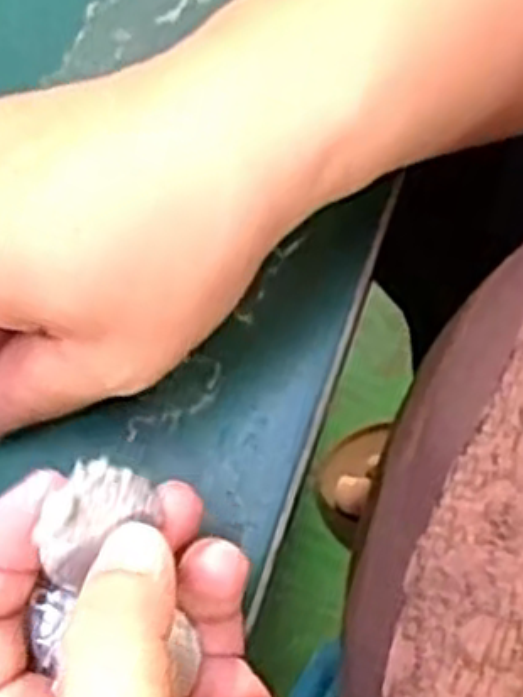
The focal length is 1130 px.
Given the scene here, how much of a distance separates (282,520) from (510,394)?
0.08 m

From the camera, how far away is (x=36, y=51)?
0.33 metres

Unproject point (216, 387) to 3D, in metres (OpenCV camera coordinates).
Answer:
(-0.012, 0.011, 0.298)

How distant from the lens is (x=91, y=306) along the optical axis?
23.7 cm

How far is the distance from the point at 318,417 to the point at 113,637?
0.10 meters

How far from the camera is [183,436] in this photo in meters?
0.29

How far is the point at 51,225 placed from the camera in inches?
9.03

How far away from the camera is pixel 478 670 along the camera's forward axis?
206mm

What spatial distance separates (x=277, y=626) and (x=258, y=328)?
2.506ft

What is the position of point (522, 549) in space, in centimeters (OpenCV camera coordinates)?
(4.9, 3.7, 20.7)

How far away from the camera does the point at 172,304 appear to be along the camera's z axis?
0.24m

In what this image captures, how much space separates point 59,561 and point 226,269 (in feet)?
0.24

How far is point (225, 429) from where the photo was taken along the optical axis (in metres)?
0.29

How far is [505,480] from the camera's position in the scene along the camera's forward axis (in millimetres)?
215

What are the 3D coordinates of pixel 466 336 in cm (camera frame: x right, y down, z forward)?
(6.3, -0.3, 34.8)

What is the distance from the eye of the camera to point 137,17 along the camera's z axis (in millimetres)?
326
